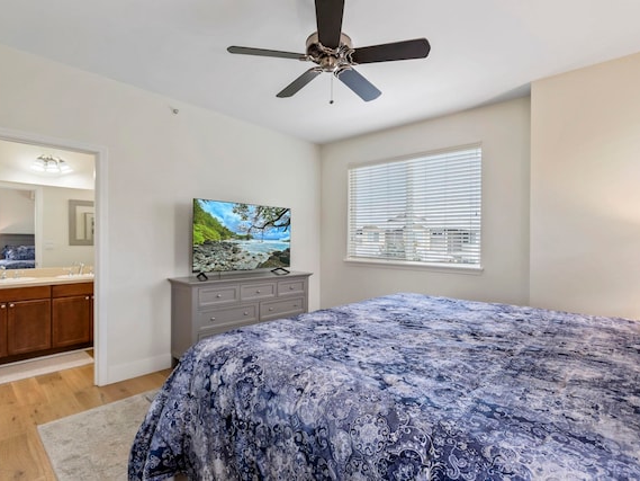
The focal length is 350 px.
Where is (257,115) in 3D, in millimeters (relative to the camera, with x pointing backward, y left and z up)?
(-3902, 697, 1395)

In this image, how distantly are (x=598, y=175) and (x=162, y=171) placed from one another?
384cm

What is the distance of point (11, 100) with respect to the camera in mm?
2685

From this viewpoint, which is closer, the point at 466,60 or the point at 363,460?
the point at 363,460

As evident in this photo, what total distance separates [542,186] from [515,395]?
2.52 metres

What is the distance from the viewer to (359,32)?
91.3 inches

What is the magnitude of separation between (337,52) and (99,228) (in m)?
2.45

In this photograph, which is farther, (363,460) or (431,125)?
(431,125)

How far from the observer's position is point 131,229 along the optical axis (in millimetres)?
3259

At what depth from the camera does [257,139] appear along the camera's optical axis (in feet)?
14.0

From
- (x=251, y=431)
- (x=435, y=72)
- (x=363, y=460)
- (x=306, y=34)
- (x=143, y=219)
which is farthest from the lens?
(x=143, y=219)

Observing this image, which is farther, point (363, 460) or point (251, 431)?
point (251, 431)

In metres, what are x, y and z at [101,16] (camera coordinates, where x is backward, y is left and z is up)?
(-2.23, 1.37, 1.41)

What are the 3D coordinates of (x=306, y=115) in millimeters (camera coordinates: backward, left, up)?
(-3857, 144, 1385)

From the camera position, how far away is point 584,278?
2.75 meters

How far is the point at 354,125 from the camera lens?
4179 mm

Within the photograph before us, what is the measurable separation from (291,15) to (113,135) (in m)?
1.98

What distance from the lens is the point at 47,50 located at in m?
2.67

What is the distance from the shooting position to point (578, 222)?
277 centimetres

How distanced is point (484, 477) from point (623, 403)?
56 centimetres

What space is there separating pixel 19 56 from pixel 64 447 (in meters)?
2.79

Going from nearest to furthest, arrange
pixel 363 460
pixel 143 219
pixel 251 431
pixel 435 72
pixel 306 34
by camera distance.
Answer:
1. pixel 363 460
2. pixel 251 431
3. pixel 306 34
4. pixel 435 72
5. pixel 143 219

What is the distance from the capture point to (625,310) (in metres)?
2.58
